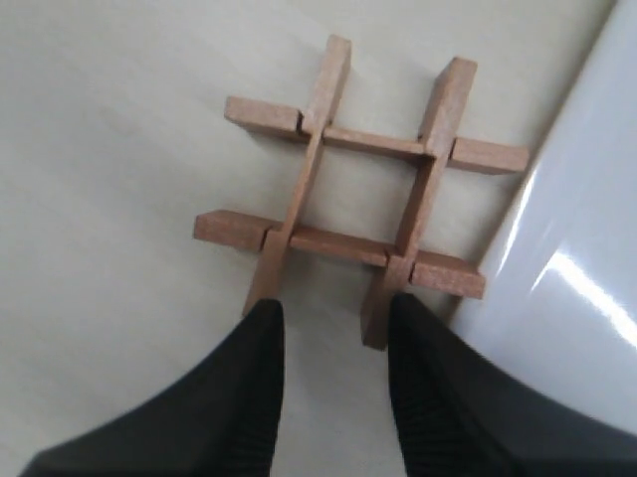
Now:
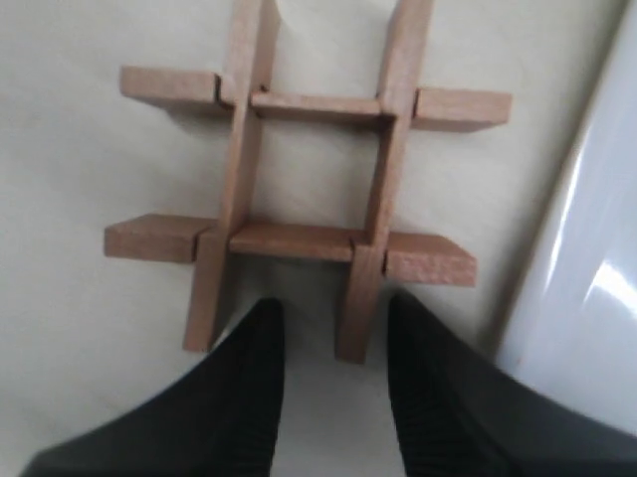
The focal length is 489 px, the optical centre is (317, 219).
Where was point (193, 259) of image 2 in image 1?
[260, 249]
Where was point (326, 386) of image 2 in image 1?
[351, 367]
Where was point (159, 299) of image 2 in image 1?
[223, 281]
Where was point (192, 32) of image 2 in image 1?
[275, 70]
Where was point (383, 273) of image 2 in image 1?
[409, 279]
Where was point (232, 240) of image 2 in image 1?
[293, 238]
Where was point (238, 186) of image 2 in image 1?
[304, 197]
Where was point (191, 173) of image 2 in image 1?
[261, 182]
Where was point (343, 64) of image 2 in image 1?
[393, 107]
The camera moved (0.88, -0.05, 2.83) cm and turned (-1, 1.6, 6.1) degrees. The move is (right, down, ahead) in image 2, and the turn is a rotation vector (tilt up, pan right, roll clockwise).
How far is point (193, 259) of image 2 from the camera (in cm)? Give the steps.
In image 1: (260, 249)
Lens distortion: small
Corrected for the turn = (260, 249) rotated by (1, -1.6, -6.1) degrees = (249, 247)
Disparity in x = 249 - 193 = 56 px
Pixels from centre = 249 - 317 = -68 px
Depth = (focal length * move right - pixels from centre * move ahead) / disparity = (489 * 0.88 - (-68) * 2.83) / 56 = (430.32 - (-192.44)) / 56 = 622.76 / 56 = 11.1 cm
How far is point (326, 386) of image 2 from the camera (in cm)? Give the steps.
In image 1: (351, 367)
Lens distortion: small
Corrected for the turn = (351, 367) rotated by (1, -1.6, -6.1) degrees = (352, 354)
Disparity in y = 354 - 386 = -32 px
Pixels from centre = 354 - 219 = 135 px
Depth = (focal length * move down - pixels from centre * move ahead) / disparity = (489 * (-0.05) - 135 * 2.83) / (-32) = (-24.45 - 382.05) / (-32) = -406.5 / (-32) = 12.7 cm
